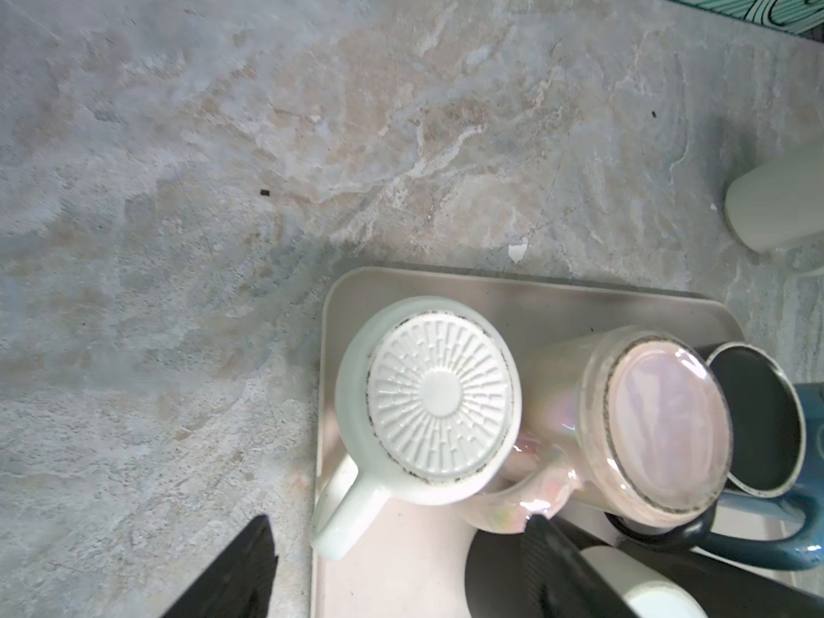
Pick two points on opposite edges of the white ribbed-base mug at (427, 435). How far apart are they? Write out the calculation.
True span ≈ 8.2 cm
Edge pixels: (336, 419), (510, 450)
Span in pixels = sqrt((510 - 336)^2 + (450 - 419)^2) = 177 px
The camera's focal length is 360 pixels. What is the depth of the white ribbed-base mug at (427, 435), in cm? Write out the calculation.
Distance = focal length * true span / span in pixels = 360 * 8.2 / 177 = 16.7 cm
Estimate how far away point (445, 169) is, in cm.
31.1
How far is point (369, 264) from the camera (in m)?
0.272
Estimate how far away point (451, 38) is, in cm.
34.6
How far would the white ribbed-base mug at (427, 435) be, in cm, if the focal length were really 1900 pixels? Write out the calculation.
Distance = focal length * true span / span in pixels = 1900 * 8.2 / 177 = 88.0 cm
